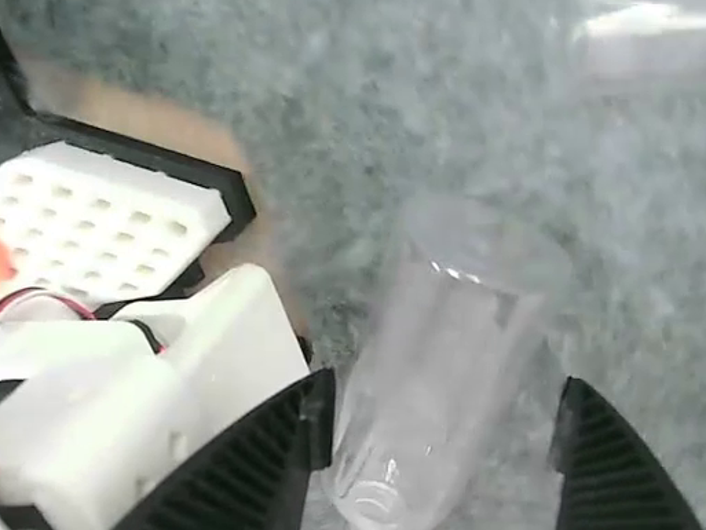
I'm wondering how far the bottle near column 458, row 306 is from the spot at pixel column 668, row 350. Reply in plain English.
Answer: Straight-line distance, the spot at pixel column 668, row 350 to the bottle near column 458, row 306: 0.058 m.
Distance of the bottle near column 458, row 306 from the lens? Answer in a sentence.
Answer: The estimated depth of the bottle near column 458, row 306 from the camera is 0.171 m.
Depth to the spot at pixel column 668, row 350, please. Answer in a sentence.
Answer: Seen from the camera, the spot at pixel column 668, row 350 lies at a depth of 0.165 m.
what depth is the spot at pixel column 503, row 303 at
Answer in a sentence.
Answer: The spot at pixel column 503, row 303 has a depth from the camera of 0.168 m.
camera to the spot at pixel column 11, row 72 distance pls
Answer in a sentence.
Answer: The distance from the camera to the spot at pixel column 11, row 72 is 0.177 m.
